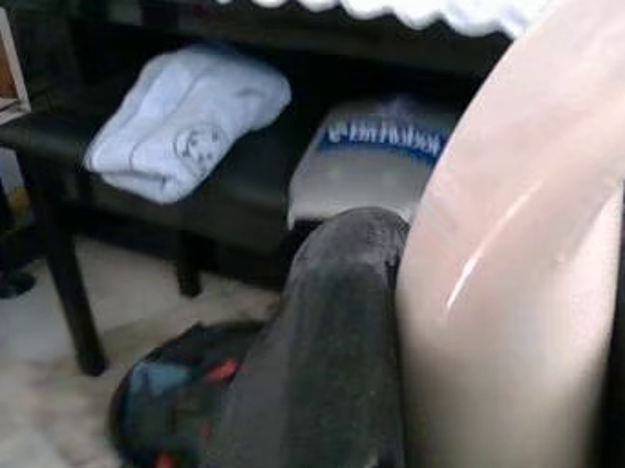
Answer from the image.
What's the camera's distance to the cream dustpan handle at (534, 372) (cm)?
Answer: It's 6.1 cm away.
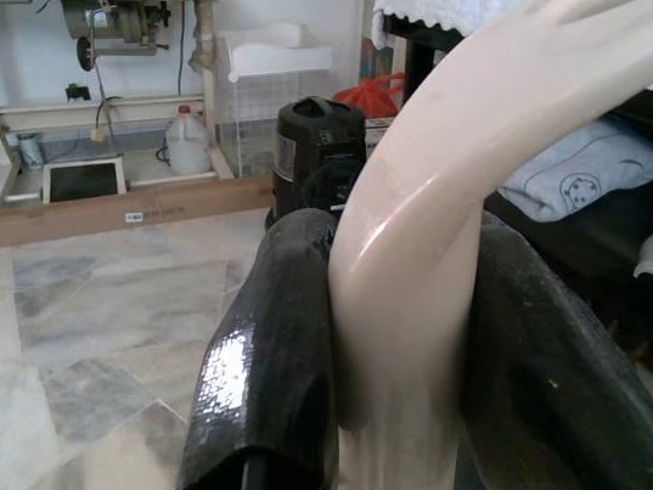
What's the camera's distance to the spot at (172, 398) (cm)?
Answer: It's 98.7 cm away.
